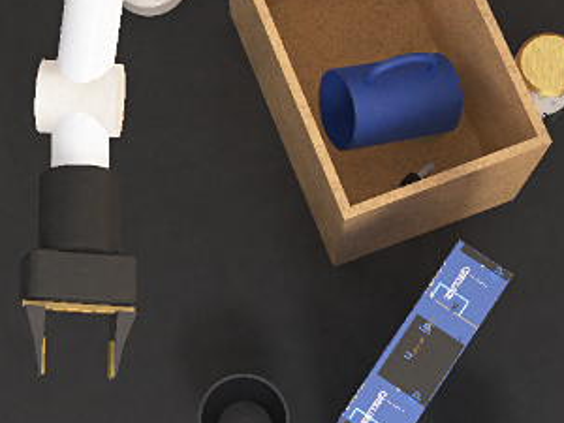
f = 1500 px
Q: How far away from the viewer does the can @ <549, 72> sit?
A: ~1.49 m
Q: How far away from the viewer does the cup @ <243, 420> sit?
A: ~1.53 m
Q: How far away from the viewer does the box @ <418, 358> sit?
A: ~1.24 m
